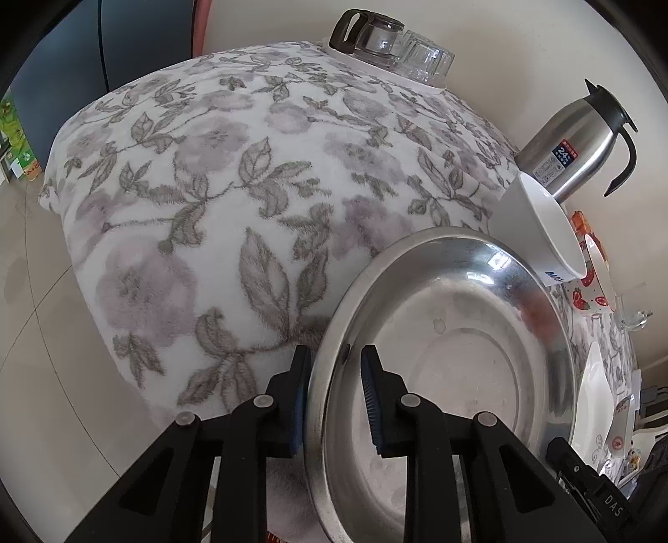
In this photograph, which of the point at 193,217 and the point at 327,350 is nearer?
the point at 327,350

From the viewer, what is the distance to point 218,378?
11.2 cm

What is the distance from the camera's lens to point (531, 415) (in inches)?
5.84

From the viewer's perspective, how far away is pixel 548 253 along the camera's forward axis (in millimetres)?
143

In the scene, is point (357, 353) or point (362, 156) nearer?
point (357, 353)

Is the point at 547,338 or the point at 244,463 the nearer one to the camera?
the point at 244,463

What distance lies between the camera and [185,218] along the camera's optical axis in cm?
13.8

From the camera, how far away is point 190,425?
0.061 m

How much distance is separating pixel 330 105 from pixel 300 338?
0.244 meters

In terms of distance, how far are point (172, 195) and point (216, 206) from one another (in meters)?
0.036

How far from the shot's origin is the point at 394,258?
4.91 inches

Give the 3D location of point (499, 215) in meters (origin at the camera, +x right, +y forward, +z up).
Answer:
(0.154, 0.195, 0.067)

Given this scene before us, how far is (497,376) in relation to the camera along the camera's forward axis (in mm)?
154

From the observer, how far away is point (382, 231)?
17.3 cm

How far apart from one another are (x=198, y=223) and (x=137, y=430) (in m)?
0.125

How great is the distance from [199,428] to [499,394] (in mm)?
190

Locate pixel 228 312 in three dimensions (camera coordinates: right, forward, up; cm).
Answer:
(-5.5, 12.5, -1.3)

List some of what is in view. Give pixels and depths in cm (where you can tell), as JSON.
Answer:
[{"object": "steel thermos jug", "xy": [572, 145]}, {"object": "round steel plate", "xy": [451, 354], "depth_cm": 15.0}, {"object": "floral tablecloth", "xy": [234, 176], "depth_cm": 16.0}]
